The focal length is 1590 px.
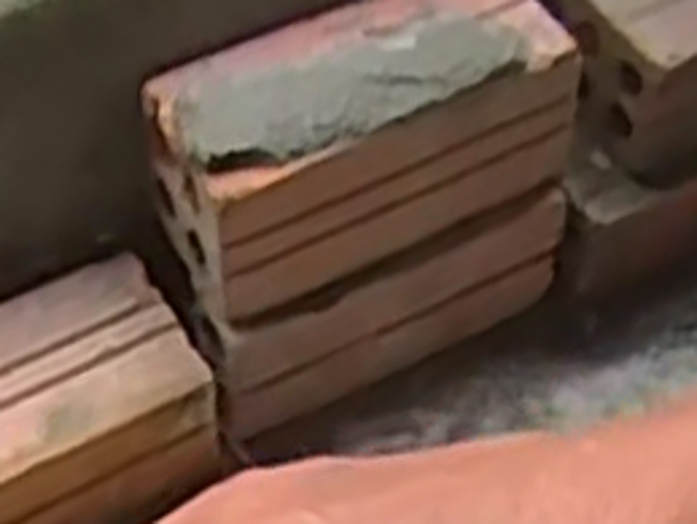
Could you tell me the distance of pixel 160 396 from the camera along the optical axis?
638mm

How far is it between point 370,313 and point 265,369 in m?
0.053

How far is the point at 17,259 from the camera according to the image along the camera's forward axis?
2.152 ft

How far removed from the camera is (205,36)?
64.5cm

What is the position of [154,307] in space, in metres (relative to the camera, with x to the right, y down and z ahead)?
(-0.080, 0.019, 0.659)

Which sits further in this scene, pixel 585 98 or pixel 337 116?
pixel 585 98

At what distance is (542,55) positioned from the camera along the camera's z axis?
0.662 m

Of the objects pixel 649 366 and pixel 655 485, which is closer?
pixel 655 485

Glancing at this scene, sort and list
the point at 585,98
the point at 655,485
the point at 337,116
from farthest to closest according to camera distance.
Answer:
1. the point at 585,98
2. the point at 337,116
3. the point at 655,485

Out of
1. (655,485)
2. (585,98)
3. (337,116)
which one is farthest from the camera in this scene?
(585,98)

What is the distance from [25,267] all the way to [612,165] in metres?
0.263

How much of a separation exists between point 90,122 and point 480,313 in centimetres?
20.5

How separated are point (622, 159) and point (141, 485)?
0.844 feet

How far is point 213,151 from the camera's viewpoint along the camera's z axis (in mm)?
606

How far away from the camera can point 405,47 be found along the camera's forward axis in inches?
25.40

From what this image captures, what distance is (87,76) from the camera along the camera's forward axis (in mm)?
625

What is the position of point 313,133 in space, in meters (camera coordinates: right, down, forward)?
(-0.014, -0.050, 0.613)

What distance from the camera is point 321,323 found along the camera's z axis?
0.676 meters

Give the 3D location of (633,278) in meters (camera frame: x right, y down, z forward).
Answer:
(0.136, 0.008, 0.756)

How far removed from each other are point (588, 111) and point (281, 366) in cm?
19.9

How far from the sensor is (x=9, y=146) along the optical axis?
62.7 centimetres

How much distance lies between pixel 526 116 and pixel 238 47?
0.126 meters
